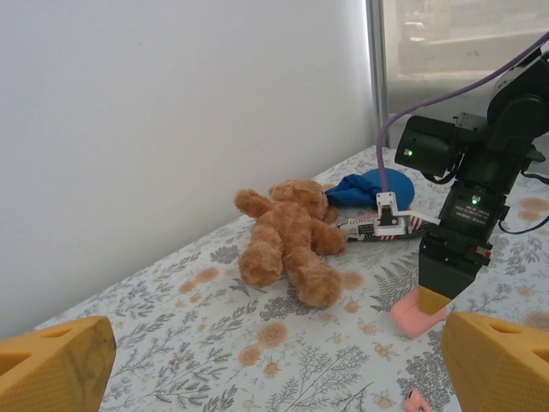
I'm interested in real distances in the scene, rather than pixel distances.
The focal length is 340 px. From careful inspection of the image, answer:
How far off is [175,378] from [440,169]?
41.2cm

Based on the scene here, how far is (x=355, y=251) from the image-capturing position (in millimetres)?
579

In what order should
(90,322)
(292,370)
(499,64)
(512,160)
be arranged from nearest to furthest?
(90,322) < (512,160) < (292,370) < (499,64)

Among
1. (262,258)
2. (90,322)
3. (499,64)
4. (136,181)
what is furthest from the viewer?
(499,64)

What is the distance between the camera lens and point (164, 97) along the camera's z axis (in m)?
0.647

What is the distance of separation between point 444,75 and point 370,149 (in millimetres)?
259

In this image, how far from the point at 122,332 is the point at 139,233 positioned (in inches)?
8.69

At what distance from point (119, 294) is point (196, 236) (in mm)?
210

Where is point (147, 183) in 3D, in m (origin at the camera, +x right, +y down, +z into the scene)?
(-0.247, -0.046, 0.674)

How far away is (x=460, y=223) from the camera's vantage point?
1.194ft

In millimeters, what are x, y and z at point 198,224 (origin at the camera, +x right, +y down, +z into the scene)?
(-163, 41, 765)

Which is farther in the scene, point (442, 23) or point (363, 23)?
point (363, 23)

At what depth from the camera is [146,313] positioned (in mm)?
553

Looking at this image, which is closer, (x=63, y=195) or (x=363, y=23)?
(x=63, y=195)

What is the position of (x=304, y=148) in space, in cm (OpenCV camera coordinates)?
(8.9, -15.2, 88.5)

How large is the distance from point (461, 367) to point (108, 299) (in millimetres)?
635

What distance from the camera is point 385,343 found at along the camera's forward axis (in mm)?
411

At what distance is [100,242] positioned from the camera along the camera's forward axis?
0.653 meters

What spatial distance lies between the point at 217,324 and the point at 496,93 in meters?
0.447

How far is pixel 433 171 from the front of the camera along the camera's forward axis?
0.380 meters

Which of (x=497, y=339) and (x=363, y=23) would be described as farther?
(x=363, y=23)

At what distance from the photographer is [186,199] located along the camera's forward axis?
0.733 metres

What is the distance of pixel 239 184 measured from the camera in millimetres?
800
